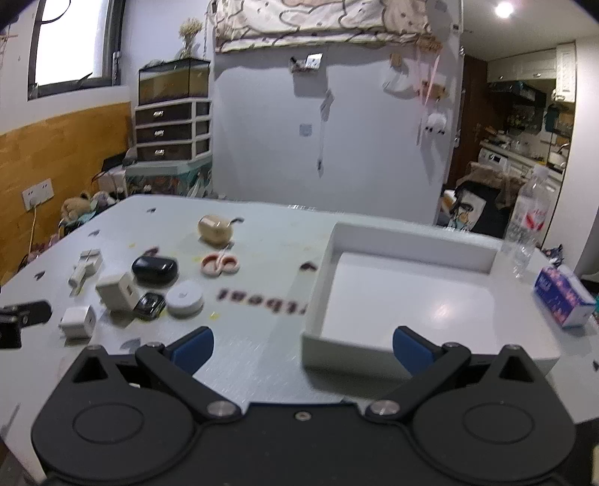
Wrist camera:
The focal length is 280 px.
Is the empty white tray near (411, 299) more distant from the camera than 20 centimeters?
yes
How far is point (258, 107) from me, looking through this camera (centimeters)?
113.3
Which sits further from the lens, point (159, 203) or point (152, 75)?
point (152, 75)
